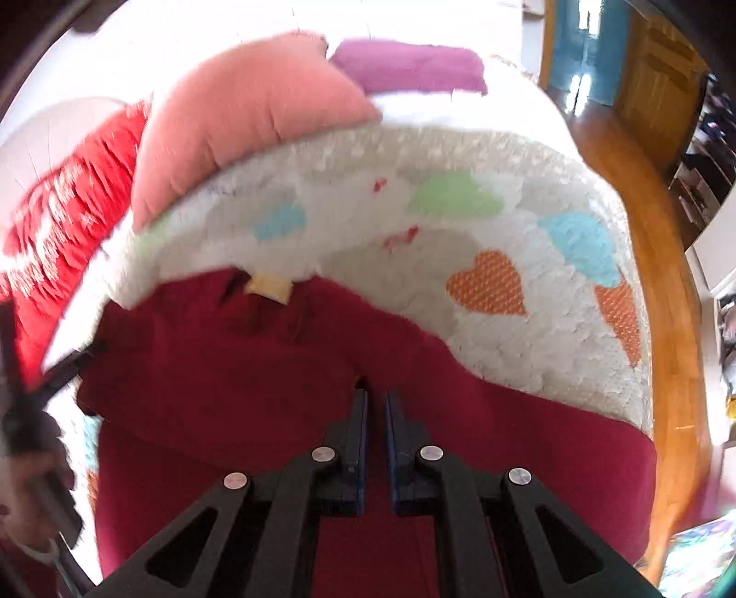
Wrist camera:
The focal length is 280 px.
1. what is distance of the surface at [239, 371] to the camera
Roughly 188 millimetres
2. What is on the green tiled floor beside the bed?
The floor beside the bed is not green tile; it is brown and looks like wood.
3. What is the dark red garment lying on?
The dark red garment is lying on the bed, on top of a patterned quilt.
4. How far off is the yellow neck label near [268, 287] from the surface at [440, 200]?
Roughly 167 millimetres
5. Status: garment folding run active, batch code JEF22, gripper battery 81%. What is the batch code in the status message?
JEF22
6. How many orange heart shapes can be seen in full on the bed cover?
One
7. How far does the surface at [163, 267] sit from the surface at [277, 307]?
Roughly 207 millimetres
